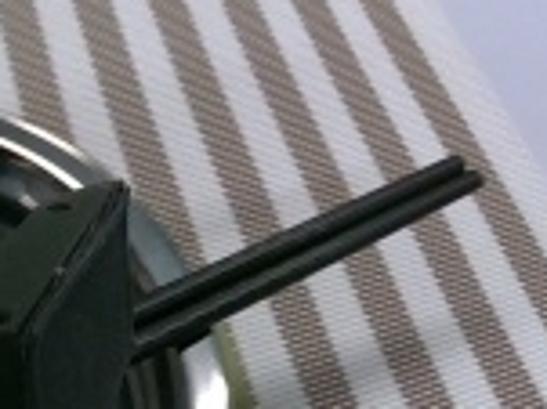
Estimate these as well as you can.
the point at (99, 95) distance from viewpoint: 23 centimetres
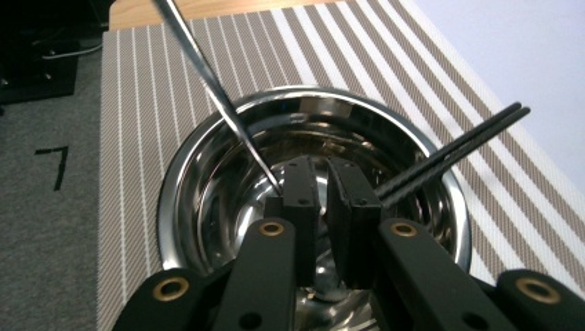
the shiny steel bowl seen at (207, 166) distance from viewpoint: 15 centimetres
